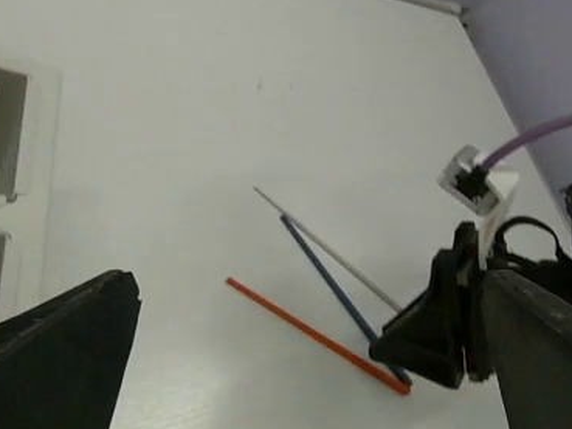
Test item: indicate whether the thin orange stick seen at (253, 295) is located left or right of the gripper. left
